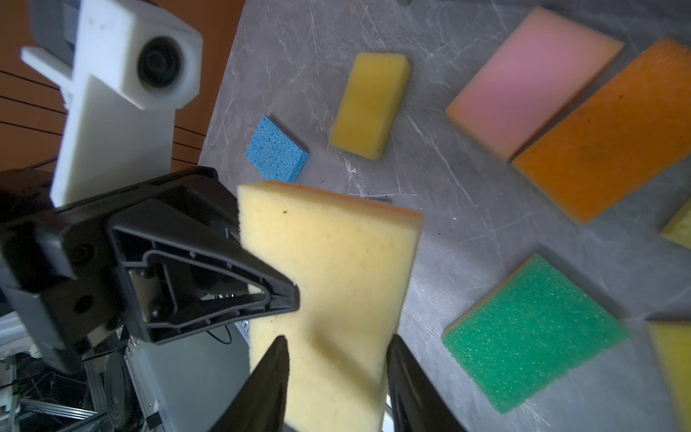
Please work out how wide the dull yellow sponge at 369,105 is. Report lengths in metres. Digits only. Answer: 0.073
How far off is the dull yellow sponge at 369,105 from whoever took this picture? Report lengths in metres. Digits only. Answer: 0.289
Ignore everything else; how wide is the small blue sponge at 276,149? Report lengths in metres. Digits only. Answer: 0.075
